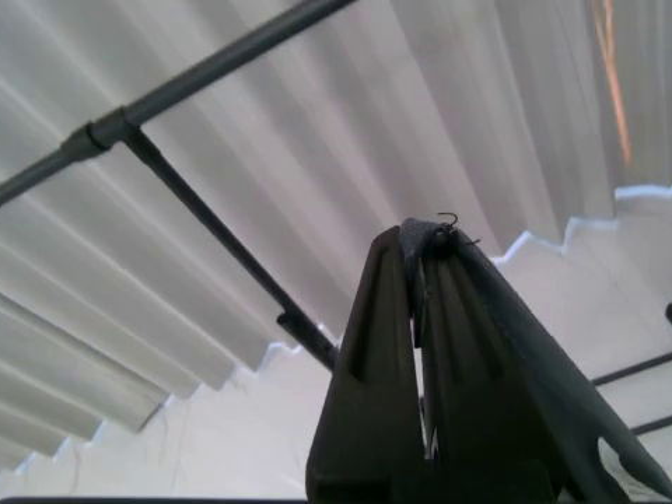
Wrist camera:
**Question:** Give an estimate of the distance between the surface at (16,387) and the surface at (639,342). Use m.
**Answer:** Approximately 2.02 metres.

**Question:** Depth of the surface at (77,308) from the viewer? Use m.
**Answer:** Approximately 1.49 metres.

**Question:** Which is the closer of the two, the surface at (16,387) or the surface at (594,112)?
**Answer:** The surface at (594,112).

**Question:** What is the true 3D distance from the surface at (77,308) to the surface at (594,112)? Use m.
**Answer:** Approximately 1.63 metres.

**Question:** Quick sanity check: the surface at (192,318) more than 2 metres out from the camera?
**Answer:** No.

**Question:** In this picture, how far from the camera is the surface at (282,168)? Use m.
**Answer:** Approximately 1.25 metres.

